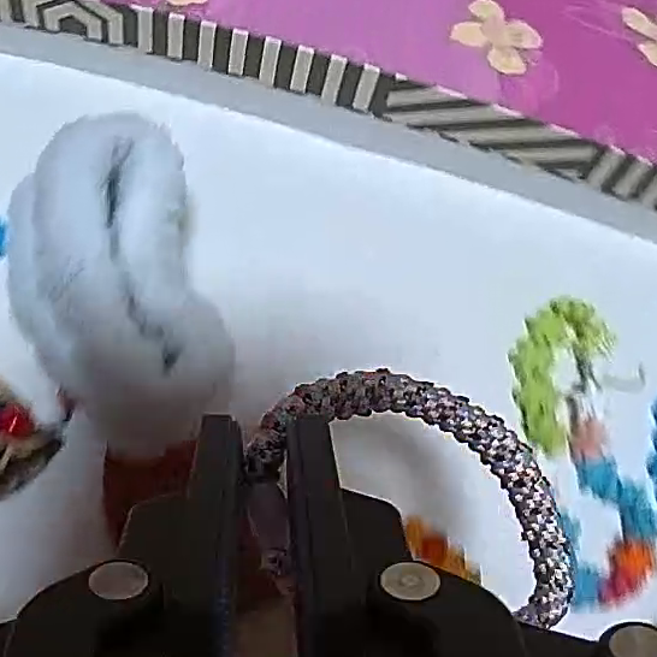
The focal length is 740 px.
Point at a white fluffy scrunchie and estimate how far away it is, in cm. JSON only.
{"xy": [110, 311], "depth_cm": 15.3}
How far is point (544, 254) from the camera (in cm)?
23.2
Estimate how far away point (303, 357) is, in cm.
20.7
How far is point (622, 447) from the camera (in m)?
0.20
